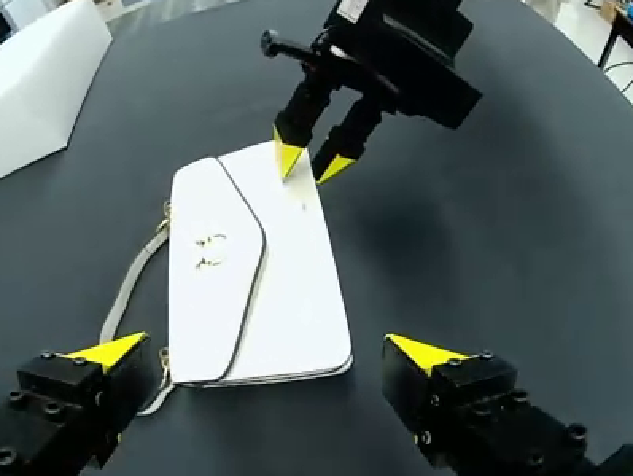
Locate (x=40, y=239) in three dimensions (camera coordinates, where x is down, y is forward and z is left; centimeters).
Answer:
(0.6, 33.9, 36.4)

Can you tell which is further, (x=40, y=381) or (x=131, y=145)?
(x=131, y=145)

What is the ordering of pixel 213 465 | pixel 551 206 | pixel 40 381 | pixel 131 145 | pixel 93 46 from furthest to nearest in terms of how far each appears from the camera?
pixel 93 46 → pixel 131 145 → pixel 551 206 → pixel 213 465 → pixel 40 381

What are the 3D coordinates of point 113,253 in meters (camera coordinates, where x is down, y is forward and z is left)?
(0.019, 0.323, 0.222)

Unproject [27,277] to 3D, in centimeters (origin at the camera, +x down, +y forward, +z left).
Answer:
(5.7, 31.2, 36.4)

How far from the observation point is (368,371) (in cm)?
26.1

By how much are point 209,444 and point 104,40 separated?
0.801 m

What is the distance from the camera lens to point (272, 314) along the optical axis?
0.229 m

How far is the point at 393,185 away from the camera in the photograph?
13.52 inches

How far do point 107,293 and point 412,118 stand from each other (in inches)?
15.97

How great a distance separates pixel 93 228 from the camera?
340 millimetres

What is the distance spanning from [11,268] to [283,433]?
0.413 metres

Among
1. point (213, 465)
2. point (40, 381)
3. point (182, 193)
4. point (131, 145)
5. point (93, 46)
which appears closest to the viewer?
point (40, 381)

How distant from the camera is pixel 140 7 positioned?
68.1 cm

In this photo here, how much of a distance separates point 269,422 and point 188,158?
0.307 meters

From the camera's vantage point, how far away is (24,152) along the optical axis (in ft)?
1.261

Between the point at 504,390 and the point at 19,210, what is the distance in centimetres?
58.5

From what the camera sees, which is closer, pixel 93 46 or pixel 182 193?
pixel 182 193

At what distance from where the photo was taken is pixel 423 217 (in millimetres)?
324

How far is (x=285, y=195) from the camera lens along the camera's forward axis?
0.903 ft

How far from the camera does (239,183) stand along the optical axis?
0.933 ft

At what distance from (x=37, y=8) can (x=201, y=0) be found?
189.12 inches

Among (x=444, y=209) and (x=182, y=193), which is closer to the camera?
(x=182, y=193)
